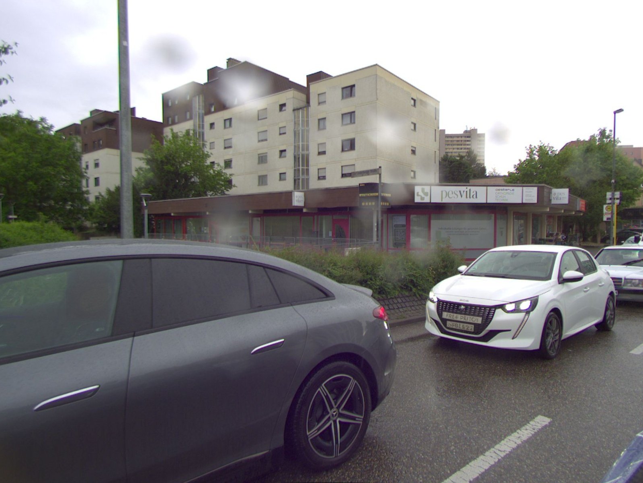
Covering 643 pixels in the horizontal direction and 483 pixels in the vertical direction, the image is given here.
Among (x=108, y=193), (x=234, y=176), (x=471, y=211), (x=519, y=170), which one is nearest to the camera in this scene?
(x=471, y=211)

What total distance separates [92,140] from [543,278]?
70511mm

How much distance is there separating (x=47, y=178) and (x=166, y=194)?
386 inches

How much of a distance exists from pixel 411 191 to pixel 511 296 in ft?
51.2

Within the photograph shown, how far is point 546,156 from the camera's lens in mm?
46507

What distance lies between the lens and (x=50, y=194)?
37391mm

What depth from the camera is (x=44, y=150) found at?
3610cm

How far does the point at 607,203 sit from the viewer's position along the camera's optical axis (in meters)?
30.3

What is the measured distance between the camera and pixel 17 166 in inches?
1390

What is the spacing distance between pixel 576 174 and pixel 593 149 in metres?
5.09

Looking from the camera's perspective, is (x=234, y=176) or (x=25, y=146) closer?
(x=25, y=146)

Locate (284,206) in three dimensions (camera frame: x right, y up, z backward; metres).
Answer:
(-2.38, 2.16, -25.65)

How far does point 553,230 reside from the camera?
33690mm

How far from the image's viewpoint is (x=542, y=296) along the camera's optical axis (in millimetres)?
4952

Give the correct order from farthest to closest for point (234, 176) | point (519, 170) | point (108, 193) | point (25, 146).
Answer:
point (108, 193) > point (234, 176) > point (519, 170) > point (25, 146)

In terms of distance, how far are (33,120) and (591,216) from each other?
43334mm

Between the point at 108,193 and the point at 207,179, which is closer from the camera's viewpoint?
the point at 207,179

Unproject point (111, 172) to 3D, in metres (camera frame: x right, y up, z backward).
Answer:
(-31.47, 9.92, -60.44)

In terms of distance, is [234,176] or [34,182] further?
[234,176]

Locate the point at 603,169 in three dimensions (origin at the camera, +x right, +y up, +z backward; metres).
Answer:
(28.53, 6.99, -39.66)

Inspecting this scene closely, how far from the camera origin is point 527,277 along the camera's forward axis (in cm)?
552

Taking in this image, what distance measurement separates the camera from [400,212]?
71.7 feet

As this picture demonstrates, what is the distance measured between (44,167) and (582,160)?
51124mm
